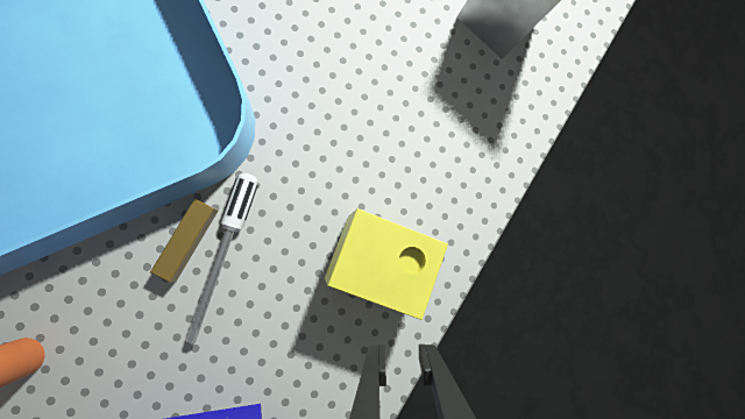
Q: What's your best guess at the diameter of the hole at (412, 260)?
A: About 18 millimetres.
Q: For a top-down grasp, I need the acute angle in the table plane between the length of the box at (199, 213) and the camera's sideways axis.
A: About 62°.
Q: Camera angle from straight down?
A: About 10°.
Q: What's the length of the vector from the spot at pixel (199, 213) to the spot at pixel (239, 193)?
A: About 30 millimetres.
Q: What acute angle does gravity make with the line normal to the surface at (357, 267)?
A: About 0°.
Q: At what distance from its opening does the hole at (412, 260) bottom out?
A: About 8 millimetres.
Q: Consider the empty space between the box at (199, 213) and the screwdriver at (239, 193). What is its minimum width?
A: About 5 millimetres.
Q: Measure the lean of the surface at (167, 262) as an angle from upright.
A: About 90°.
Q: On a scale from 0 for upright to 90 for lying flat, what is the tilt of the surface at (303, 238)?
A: About 90°.
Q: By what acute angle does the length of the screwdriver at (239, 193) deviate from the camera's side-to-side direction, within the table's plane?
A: About 73°.
